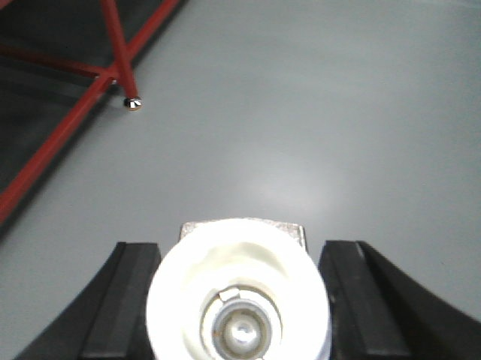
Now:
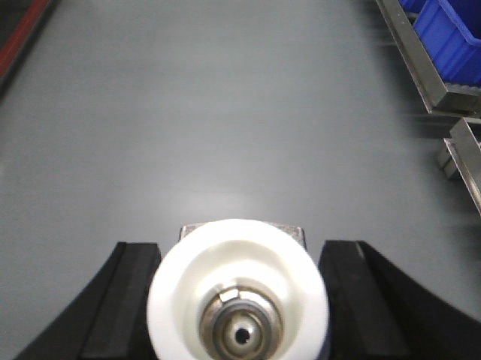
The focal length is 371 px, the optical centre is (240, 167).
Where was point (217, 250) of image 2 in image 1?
moved
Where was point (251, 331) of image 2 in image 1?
moved
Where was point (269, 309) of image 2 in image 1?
moved
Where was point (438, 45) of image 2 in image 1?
out of view
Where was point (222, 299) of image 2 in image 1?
moved
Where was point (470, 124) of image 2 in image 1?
out of view
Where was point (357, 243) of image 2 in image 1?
on the gripper
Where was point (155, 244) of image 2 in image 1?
on the gripper
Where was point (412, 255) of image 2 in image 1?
[467, 287]
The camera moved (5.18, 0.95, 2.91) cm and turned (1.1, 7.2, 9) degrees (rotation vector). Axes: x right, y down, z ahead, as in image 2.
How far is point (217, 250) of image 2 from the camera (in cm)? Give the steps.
Same point in image 1: it moved, so can't triangulate
Depth ≈ 11.4 cm
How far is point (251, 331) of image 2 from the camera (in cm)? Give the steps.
Same point in image 1: it moved, so can't triangulate
Depth ≈ 10.6 cm
